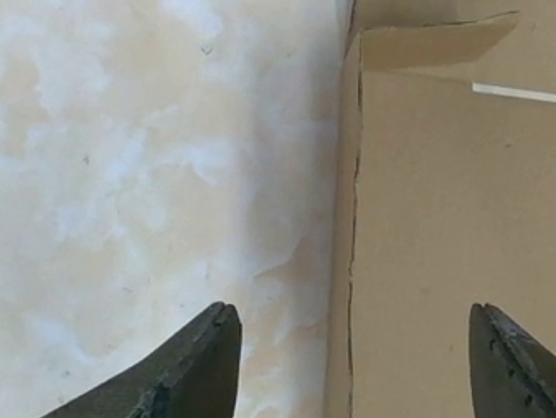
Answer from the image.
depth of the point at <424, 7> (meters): 0.303
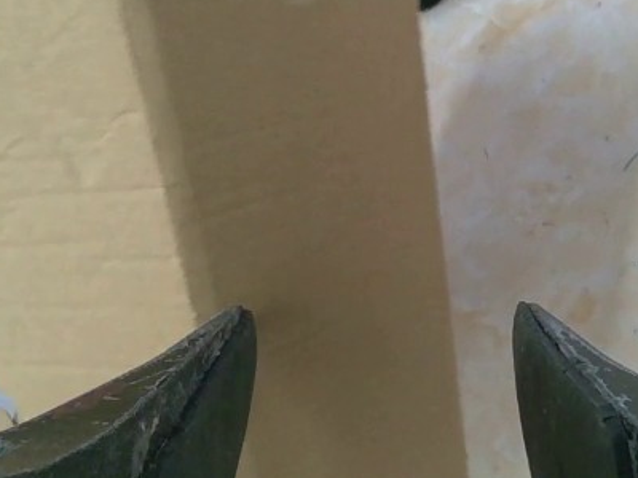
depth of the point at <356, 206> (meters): 0.180
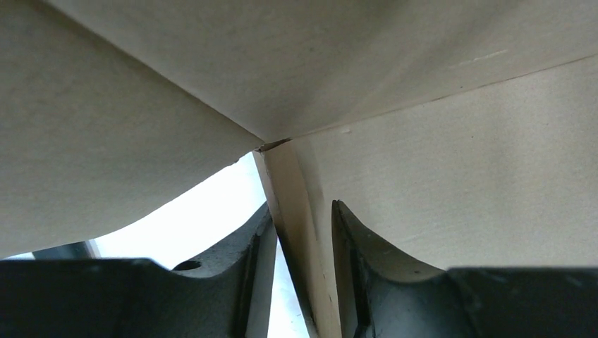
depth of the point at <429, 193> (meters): 0.168
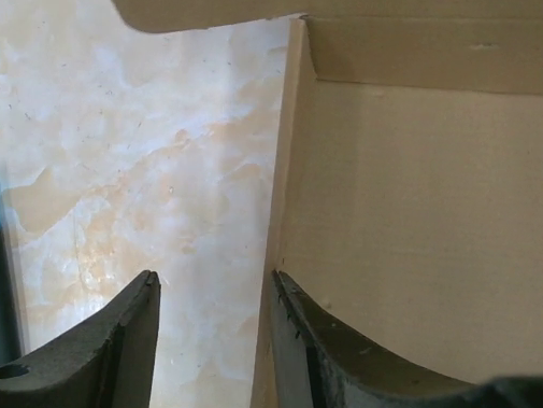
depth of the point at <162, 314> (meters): 0.213
